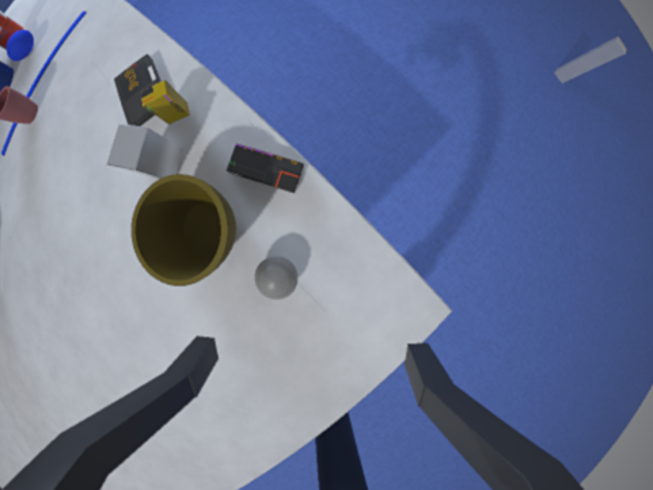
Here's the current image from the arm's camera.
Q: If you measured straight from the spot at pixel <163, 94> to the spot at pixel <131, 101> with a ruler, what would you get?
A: 0.083 m.
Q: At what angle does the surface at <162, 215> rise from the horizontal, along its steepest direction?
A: 80 deg.
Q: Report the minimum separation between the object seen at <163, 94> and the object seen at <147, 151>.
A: 0.023 m.
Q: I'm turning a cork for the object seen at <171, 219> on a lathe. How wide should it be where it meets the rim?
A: 0.075 m.
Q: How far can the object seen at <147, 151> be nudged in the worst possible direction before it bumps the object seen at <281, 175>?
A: 0.058 m.
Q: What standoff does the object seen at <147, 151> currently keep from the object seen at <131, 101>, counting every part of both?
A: 0.034 m.
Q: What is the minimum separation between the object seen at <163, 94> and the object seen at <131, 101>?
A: 0.006 m.
